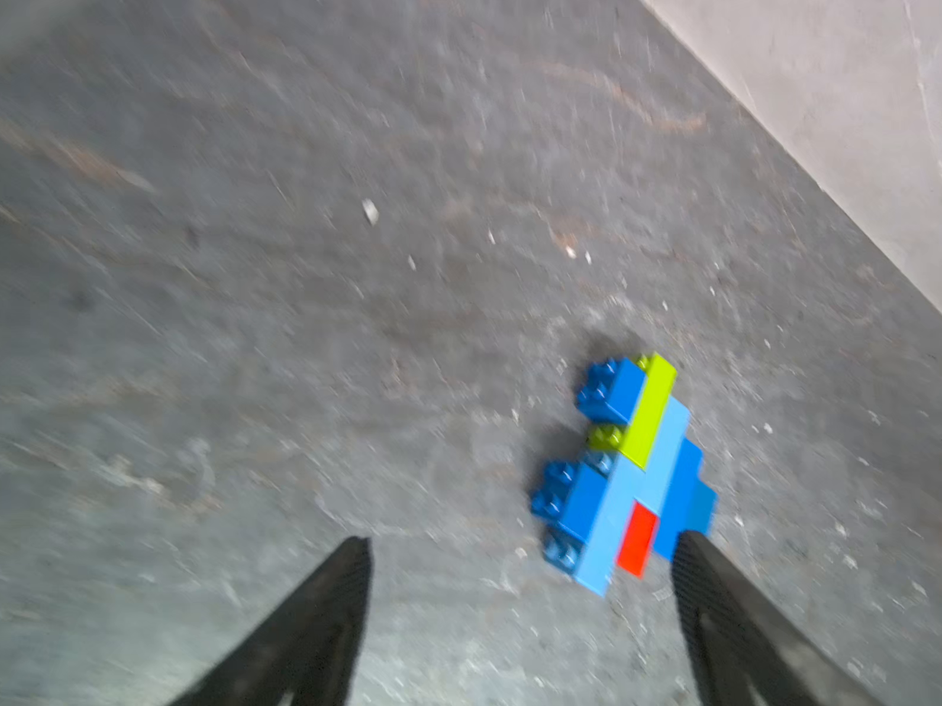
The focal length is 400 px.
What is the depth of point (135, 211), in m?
0.173
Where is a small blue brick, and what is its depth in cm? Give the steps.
Pixel: (607, 398)
Opposite edges: (598, 423), (623, 358)
Size in pixels = √((623 − 598)² + (423 − 358)²) = 70 px
Physical size ≈ 3.9 cm
Distance = focal length × physical size ÷ size in pixels = 400 × 3.9 ÷ 70 = 22.3 cm
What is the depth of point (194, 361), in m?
0.171
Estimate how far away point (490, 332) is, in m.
0.234
